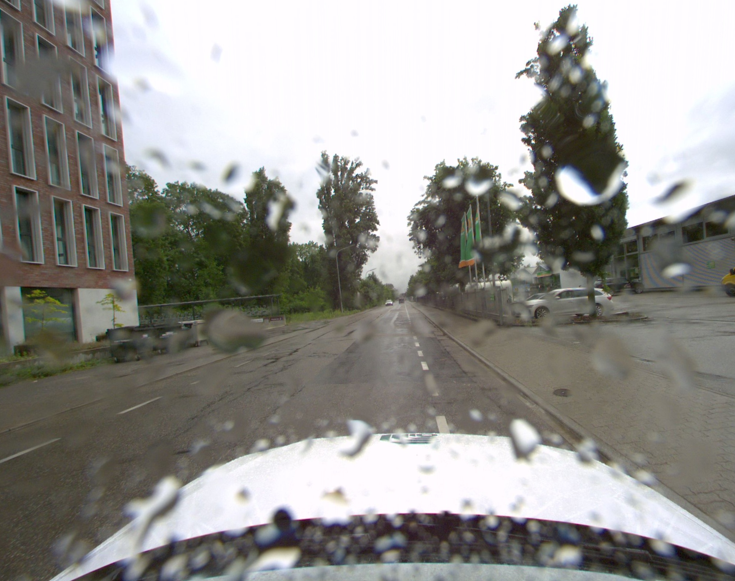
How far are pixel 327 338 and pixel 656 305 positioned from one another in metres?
18.9

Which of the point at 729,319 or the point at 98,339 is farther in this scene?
the point at 98,339

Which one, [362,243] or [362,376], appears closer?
[362,376]

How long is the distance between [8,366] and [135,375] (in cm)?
410

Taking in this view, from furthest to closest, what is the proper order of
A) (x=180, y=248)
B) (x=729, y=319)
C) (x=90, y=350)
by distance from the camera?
(x=180, y=248) → (x=90, y=350) → (x=729, y=319)

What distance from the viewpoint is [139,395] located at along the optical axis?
25.4 ft

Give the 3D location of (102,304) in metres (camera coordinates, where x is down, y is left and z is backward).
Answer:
(0.65, 11.39, -16.65)

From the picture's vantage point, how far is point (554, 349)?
804cm

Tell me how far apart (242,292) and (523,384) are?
58022 mm

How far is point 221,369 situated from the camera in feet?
33.3

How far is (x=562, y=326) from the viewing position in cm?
1303

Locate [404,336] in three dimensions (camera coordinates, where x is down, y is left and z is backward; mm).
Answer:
(1926, -1650, -14602)

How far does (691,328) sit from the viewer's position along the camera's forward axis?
30.5 feet

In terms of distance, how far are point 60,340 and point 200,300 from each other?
36.8m

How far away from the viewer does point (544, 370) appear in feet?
20.9

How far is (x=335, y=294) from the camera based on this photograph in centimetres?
6305

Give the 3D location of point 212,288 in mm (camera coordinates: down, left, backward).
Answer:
(-244, 23160, -56307)

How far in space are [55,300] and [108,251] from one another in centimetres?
590

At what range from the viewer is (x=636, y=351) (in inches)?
270

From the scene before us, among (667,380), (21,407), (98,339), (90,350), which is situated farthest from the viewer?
(98,339)

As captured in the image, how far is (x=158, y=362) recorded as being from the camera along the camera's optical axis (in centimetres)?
1328

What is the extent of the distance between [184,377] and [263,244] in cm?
5983

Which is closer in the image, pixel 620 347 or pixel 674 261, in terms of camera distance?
pixel 620 347
